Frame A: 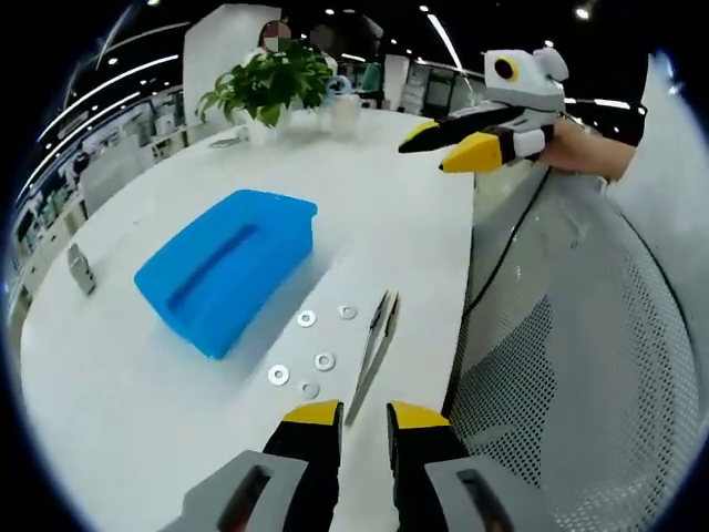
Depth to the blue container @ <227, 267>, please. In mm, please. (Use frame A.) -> 220 millimeters
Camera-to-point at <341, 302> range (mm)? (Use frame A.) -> 207 millimeters
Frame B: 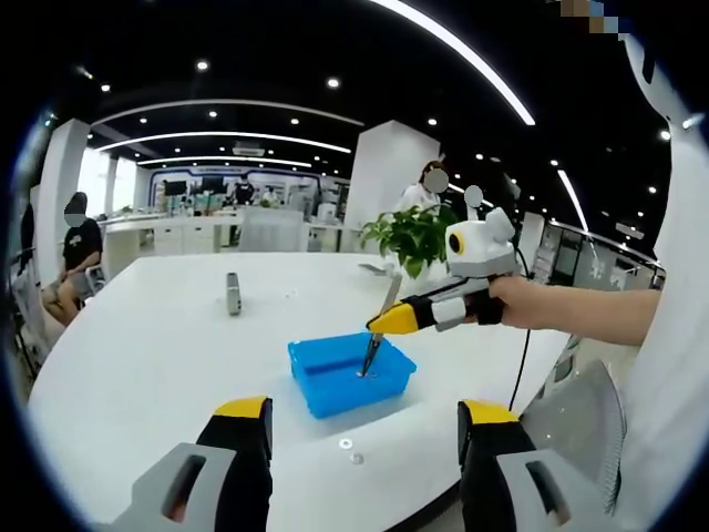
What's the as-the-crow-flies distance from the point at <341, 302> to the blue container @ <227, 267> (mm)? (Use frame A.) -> 133 millimeters
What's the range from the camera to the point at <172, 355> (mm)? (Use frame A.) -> 150 millimeters
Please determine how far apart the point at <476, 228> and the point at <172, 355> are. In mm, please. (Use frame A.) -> 413 millimeters
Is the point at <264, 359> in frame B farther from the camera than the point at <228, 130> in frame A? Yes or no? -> no
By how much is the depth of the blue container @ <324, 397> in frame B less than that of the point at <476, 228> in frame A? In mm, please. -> 66 millimeters
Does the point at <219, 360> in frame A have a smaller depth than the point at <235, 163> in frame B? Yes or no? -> yes
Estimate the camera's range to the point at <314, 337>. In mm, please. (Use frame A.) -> 181 millimeters
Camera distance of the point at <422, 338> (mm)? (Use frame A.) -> 188 millimeters
